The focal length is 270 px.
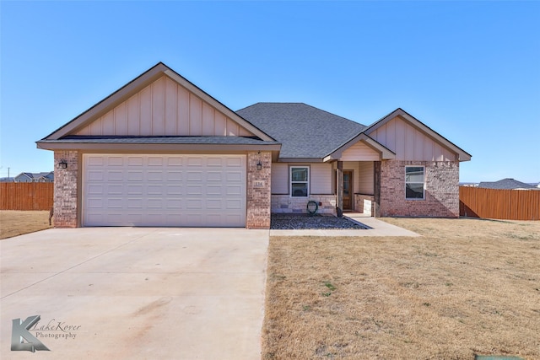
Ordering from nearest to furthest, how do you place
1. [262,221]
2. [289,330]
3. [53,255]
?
[289,330]
[53,255]
[262,221]

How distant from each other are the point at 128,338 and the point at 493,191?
17653 mm

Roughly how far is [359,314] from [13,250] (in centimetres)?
839

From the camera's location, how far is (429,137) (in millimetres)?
14031

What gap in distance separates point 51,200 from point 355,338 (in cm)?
2124

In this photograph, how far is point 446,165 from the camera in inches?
556

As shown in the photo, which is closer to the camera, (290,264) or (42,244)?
(290,264)

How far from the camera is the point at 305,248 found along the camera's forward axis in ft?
23.6

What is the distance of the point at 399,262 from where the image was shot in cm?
602

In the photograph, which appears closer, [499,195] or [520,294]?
[520,294]

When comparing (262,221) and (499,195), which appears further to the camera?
(499,195)

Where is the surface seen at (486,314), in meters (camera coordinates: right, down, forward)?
(2.88, 1.80, 3.62)

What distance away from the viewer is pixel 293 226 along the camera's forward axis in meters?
10.6

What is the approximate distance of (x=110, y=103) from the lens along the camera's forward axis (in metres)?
10.1

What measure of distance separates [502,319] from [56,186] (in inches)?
501

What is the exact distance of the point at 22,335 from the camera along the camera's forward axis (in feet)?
10.4

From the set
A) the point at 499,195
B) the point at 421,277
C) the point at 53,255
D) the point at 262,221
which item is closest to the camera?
the point at 421,277

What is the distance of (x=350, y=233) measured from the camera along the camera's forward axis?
941 cm

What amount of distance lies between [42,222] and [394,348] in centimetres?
1479

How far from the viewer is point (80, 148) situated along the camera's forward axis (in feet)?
32.1

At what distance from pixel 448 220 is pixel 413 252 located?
7.83m

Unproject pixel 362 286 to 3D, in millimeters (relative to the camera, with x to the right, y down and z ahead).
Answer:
(1560, 1795, 4590)

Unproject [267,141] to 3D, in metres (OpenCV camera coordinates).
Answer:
(-0.11, -1.42, 9.95)
